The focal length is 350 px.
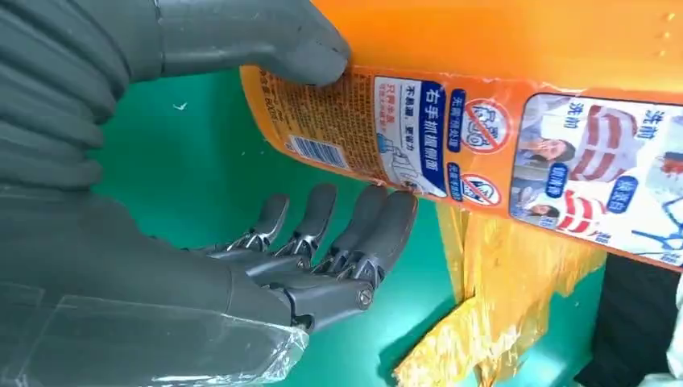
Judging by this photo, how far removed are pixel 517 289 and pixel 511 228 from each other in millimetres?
96

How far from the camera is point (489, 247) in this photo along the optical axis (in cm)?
34.6

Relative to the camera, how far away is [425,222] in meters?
0.29

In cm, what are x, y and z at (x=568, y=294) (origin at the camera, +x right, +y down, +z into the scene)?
(32.9, 14.3, 50.2)

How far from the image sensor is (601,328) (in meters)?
0.62

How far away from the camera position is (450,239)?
316 millimetres

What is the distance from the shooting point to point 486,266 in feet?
1.16

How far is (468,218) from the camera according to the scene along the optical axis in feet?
1.03

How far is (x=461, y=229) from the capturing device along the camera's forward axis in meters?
0.32

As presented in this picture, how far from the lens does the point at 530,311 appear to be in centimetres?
44.5

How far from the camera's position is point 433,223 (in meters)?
0.30

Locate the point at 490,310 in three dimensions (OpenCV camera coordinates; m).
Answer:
(0.166, 0.127, 0.386)

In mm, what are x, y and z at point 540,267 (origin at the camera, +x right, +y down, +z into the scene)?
(242, 87, 421)

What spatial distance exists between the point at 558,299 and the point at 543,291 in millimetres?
64
